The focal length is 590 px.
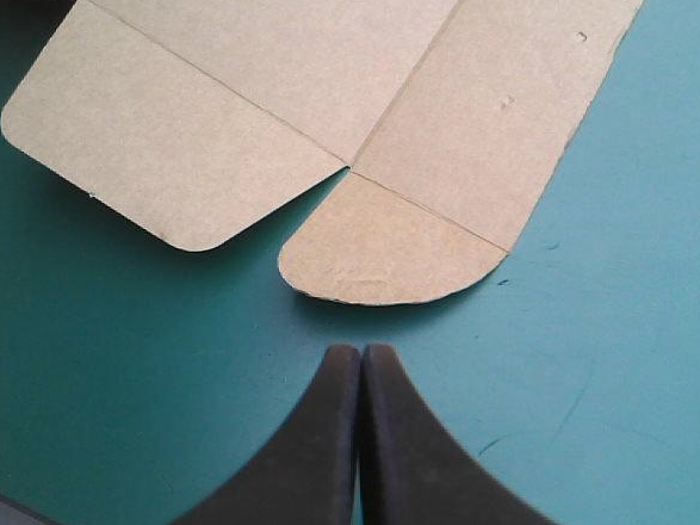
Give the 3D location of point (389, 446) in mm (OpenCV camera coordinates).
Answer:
(6, 26, 85)

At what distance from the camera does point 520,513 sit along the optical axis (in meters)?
0.068

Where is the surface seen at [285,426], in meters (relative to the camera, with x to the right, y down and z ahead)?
(-0.009, 0.024, 0.087)

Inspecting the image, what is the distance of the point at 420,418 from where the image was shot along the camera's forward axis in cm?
9.5

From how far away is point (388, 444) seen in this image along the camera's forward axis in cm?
8.6

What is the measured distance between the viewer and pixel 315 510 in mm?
67

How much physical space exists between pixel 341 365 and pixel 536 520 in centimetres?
5.1

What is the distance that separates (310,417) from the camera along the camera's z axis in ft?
0.300

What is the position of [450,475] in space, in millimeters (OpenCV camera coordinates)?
(13, 27, 77)

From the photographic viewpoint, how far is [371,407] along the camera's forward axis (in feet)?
0.324

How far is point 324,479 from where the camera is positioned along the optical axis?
0.074 meters

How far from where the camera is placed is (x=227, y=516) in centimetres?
6.5

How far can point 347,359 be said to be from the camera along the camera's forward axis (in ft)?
0.372
